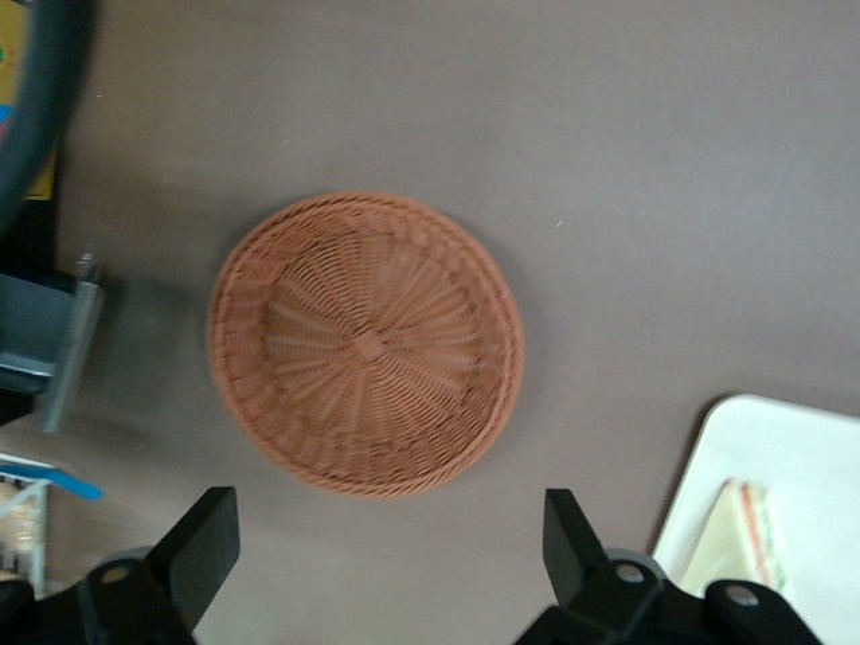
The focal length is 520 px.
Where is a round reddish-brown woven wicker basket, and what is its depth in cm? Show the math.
Pixel: (366, 329)
Edges: (208, 332), (523, 356)
Span in pixels = √((523 − 208)² + (356 − 332)²) = 316 px
Physical span ≈ 29.1 cm
Depth = focal length × physical span / span in pixels = 520 × 29.1 / 316 = 47.9 cm
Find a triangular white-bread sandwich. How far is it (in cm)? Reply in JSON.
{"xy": [742, 543], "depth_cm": 54.3}
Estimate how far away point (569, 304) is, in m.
0.503
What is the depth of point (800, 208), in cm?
46.3
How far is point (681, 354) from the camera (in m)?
0.505
